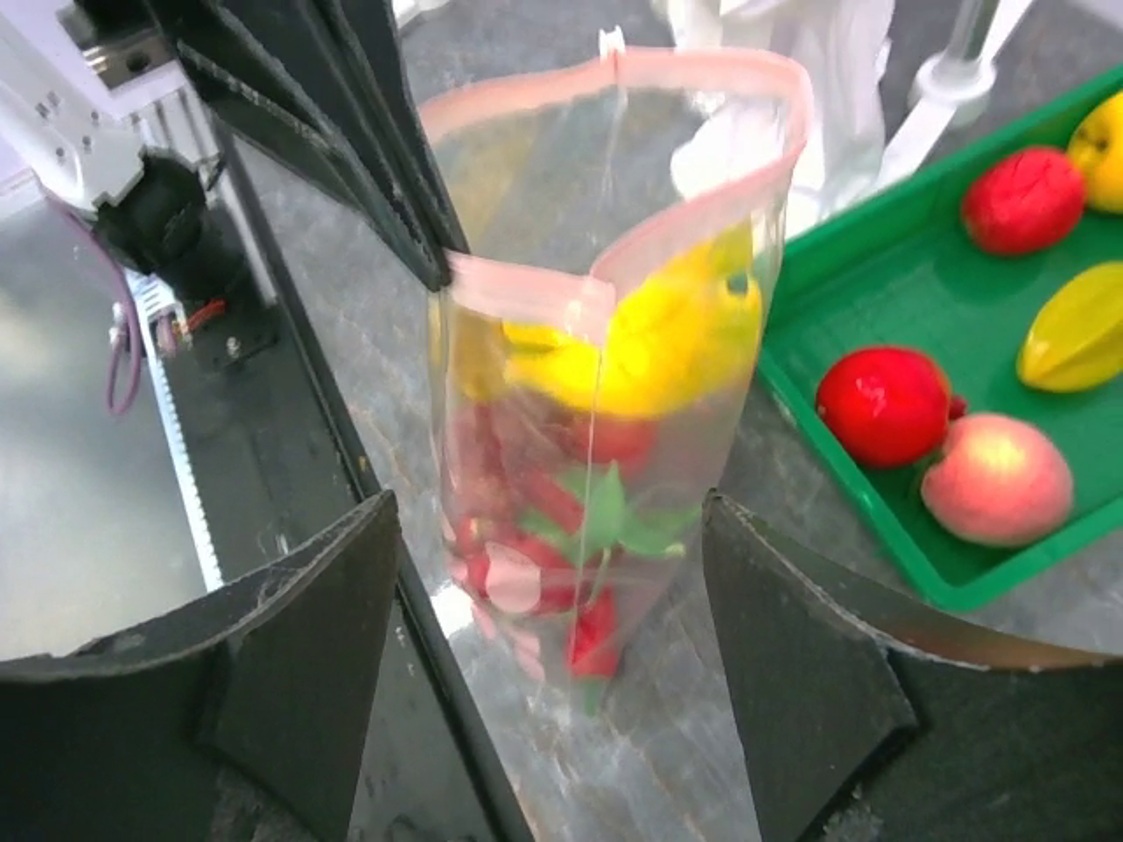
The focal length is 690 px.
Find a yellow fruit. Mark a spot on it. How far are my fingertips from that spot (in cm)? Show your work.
Where the fingertips would meet: at (549, 518), depth ≈ 14.9 cm
Yellow fruit: at (1074, 342), depth ≈ 40.5 cm
Forward = object depth - fingertip depth = 40.5 - 14.9 = 25.6 cm
Right of the fingertips ≈ 31.0 cm
Down from the fingertips ≈ -6.8 cm
Straight-line distance = √(forward² + right² + down²) = √(25.6² + 31.0² + (-6.8)²) = 40.8 cm
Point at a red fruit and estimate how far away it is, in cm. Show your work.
Position in the image: (1023, 206)
Edge pixels: (1002, 159), (1045, 246)
Span in pixels = √((1045 - 1002)² + (246 - 159)²) = 97 px
Actual span ≈ 6.5 cm
Distance = focal length · actual span / span in pixels = 690 · 6.5 / 97 = 46.2 cm
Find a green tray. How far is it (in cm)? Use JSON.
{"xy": [890, 272], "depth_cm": 50.1}
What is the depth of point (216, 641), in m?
0.07
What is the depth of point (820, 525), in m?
0.44
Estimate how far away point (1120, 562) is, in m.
0.40
